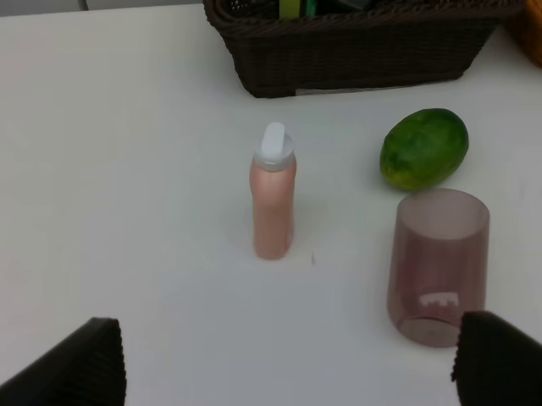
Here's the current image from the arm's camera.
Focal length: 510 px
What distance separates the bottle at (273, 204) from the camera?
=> 352 mm.
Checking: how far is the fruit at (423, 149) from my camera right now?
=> 413 mm.
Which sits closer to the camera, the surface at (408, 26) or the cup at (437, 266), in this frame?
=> The cup at (437, 266).
